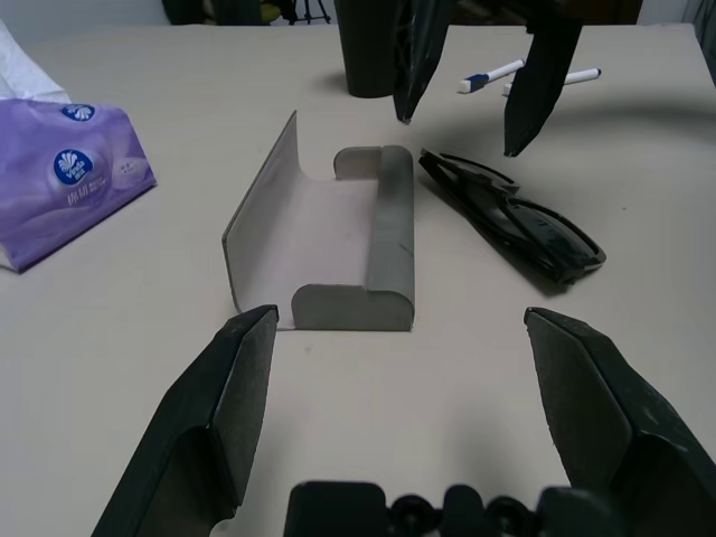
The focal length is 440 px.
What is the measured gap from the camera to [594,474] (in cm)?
8.1

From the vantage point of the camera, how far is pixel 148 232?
29.6 cm

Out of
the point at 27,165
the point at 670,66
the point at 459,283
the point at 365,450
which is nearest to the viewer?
the point at 365,450

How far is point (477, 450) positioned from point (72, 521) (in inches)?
5.72

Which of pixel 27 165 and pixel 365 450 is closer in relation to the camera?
pixel 365 450

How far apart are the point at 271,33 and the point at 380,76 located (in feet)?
1.496

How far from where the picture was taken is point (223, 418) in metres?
0.079

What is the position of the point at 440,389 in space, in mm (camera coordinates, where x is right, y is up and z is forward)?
(33, -49, 180)

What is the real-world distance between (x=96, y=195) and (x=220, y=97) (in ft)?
0.858

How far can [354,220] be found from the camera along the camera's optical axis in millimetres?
282

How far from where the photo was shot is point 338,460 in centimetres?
16.0

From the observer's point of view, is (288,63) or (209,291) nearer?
(209,291)

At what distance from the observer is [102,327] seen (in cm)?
22.6

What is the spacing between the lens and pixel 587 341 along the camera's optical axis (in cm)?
9.3

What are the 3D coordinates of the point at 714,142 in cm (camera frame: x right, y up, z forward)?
(26.2, 9.5, 32.1)

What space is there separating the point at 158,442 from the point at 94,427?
0.456ft

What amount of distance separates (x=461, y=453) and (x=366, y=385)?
0.154 ft

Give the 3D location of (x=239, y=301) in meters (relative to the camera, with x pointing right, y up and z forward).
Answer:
(-0.057, -0.015, 0.207)

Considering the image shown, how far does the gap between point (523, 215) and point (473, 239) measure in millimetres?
30

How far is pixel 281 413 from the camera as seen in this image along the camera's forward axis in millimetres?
178

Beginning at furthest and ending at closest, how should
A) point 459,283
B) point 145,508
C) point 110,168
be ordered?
point 110,168 > point 459,283 > point 145,508

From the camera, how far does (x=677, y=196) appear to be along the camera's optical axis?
10.68 inches

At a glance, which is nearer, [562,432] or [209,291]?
[562,432]
